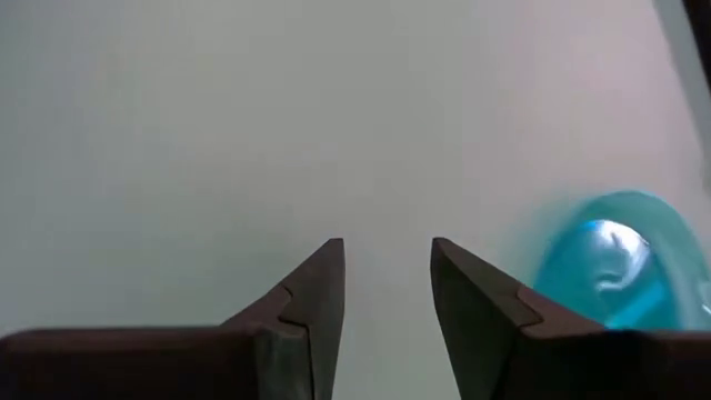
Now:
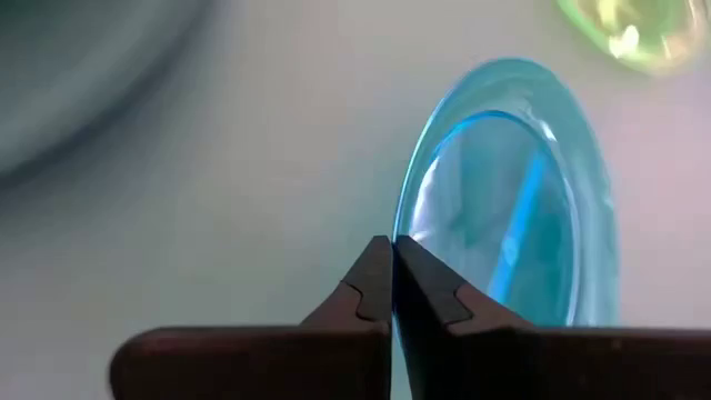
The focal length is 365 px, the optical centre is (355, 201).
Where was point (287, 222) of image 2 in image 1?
[151, 99]
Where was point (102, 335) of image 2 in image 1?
out of view
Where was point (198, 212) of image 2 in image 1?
[37, 100]
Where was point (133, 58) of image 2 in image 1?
out of view
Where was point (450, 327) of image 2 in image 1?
on the gripper
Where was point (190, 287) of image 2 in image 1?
[49, 181]
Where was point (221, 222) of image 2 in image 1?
[70, 108]
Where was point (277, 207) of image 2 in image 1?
[136, 84]
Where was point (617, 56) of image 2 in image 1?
out of view
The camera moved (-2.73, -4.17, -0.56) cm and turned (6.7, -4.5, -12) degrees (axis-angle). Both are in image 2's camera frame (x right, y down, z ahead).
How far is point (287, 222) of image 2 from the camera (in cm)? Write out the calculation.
Same point in image 1: (151, 99)
Lens distortion: small
Without the rotation = (151, 99) rotated by (-6.7, 4.5, 12) degrees = (212, 112)
Disparity in y = 112 − 222 = -110 px
Pixels from centre = 112 − 201 = -89 px
Depth = (focal length × move down − pixels from centre × move ahead) ÷ disparity = (365 × (-4.17) − (-89) × (-0.56)) ÷ (-110) = (-1522.05 − 49.84) ÷ (-110) = -1571.89 ÷ (-110) = 14.3 cm
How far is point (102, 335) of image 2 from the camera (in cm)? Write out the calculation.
Same point in image 1: out of view, so can't triangulate
Depth ≈ 11.7 cm
